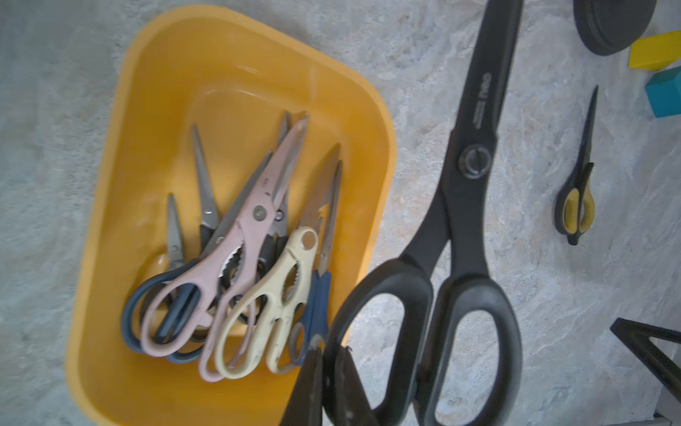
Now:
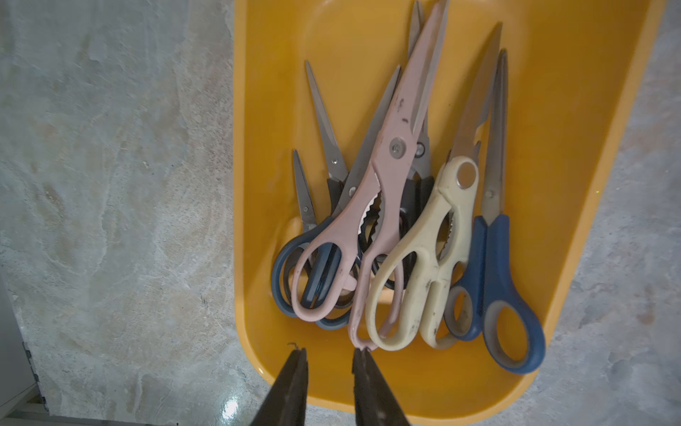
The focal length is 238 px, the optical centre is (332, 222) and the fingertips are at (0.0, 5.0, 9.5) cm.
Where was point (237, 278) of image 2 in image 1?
[79, 310]
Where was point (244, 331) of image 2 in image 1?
[74, 370]
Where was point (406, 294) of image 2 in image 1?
[255, 329]
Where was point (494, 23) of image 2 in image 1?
[335, 142]
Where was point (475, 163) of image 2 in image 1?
[316, 232]
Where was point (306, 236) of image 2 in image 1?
[169, 275]
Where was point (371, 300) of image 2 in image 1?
[220, 336]
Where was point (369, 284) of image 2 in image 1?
[223, 321]
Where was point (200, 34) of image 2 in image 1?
[81, 66]
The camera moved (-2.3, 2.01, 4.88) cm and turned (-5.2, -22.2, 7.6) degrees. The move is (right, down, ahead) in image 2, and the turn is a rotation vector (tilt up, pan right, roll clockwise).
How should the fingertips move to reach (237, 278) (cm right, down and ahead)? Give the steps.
Match in image 1: (79, 310)
Lens distortion: small, but non-square pixels can throw off triangulation
Depth by eye ≈ 12.7 cm
Right of the camera ≈ -5.0 cm
Down from the camera ≈ 2.8 cm
From the fingertips = (right, down, depth) − fingertips = (-5.0, 2.8, 12.7) − (0.0, 5.0, 9.5) = (-5.0, -2.2, 3.2) cm
Between the fingers? no
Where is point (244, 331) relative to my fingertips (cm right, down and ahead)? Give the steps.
Match in image 1: (74, 370)
Lens distortion: small
Without the rotation = (74, 370) rotated by (5.2, 22.2, -7.6) degrees = (240, 330)
Parallax in x = 240 − 244 = -4 px, too small to triangulate
Depth by eye ≈ 13.4 cm
Right of the camera ≈ -4.9 cm
Down from the camera ≈ 5.7 cm
From the fingertips = (right, down, depth) − fingertips = (-4.9, 5.7, 13.4) − (0.0, 5.0, 9.5) = (-4.9, 0.7, 3.9) cm
Between the fingers? no
